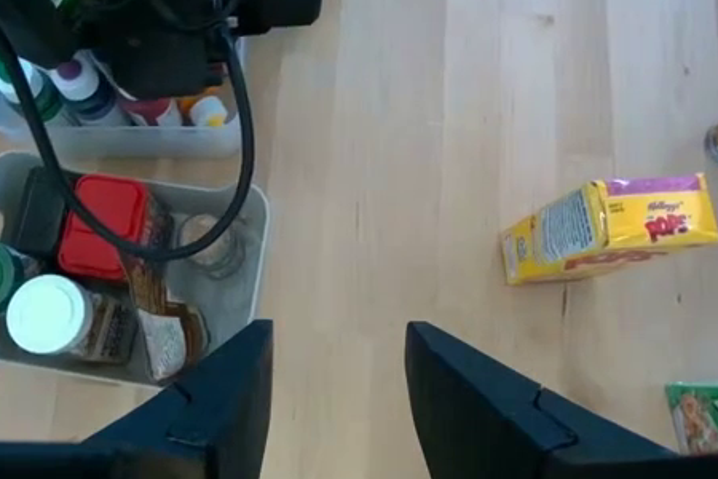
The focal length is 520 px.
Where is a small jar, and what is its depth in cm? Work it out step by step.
Position in the image: (71, 320)
Edge pixels: (66, 353), (76, 285)
Apparent span = √((76 − 66)² + (353 − 285)²) = 69 px
True span ≈ 3.8 cm
Distance from the camera = focal length × true span ÷ apparent span = 520 × 3.8 ÷ 69 = 28.6 cm
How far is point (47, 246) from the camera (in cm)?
32.6
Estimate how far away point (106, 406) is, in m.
0.384
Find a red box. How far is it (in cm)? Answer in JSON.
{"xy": [114, 197], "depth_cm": 33.3}
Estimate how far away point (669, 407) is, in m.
0.378
